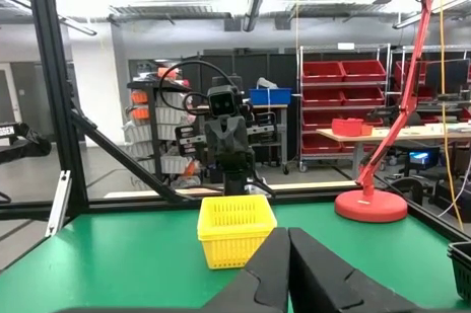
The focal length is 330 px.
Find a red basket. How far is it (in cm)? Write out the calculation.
Position in the image: (361, 71)
Edges: (344, 71), (385, 70)
Apparent size = √((385 - 344)² + (71 - 70)²) = 41 px
Actual size ≈ 50.3 cm
Distance from the camera = focal length × actual size / apparent size = 330 × 50.3 / 41 = 404.9 cm
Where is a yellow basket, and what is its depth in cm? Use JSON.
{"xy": [247, 229], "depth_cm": 45.7}
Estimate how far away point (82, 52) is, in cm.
468.2
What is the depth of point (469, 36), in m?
4.558
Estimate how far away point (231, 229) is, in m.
0.458
